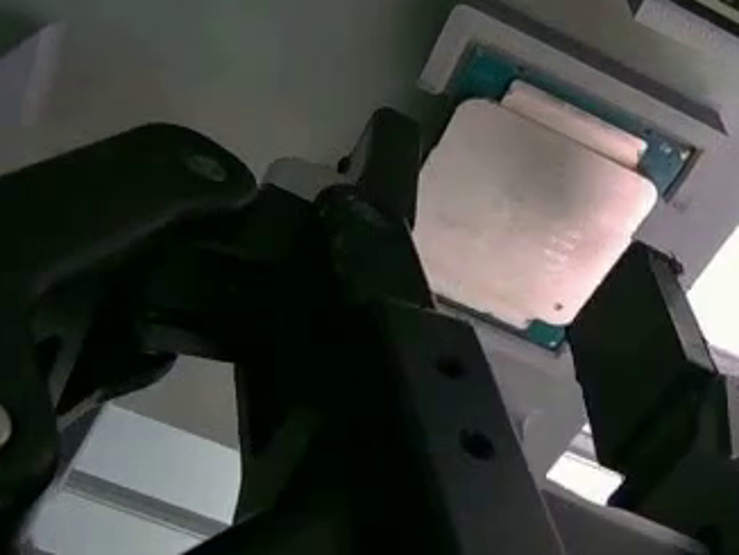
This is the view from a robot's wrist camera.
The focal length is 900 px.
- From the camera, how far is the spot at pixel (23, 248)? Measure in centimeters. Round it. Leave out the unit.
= 8
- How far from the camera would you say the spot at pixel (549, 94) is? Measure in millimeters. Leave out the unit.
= 163
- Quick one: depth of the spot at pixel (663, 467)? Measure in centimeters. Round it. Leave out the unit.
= 12
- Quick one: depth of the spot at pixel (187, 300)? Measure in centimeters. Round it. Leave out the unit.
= 11
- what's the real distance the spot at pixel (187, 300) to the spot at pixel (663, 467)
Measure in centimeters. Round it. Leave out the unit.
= 7
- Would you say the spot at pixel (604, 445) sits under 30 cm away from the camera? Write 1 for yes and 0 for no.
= 1
